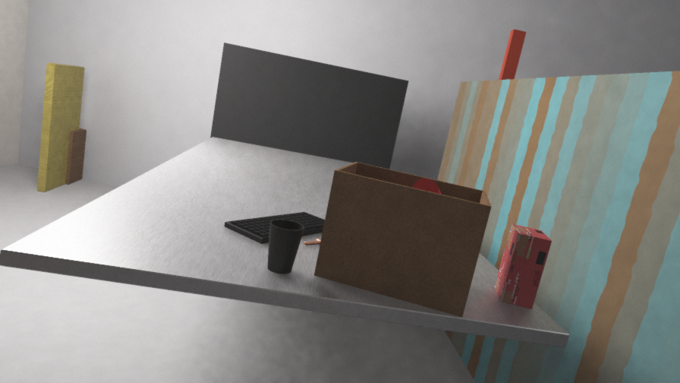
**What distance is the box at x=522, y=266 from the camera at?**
1.012 m.

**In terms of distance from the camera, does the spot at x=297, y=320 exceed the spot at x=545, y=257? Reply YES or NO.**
YES.

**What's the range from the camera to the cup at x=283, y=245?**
0.924 m.

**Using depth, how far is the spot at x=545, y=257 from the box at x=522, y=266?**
0.049 m.

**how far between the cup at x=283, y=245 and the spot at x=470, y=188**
0.435 m.

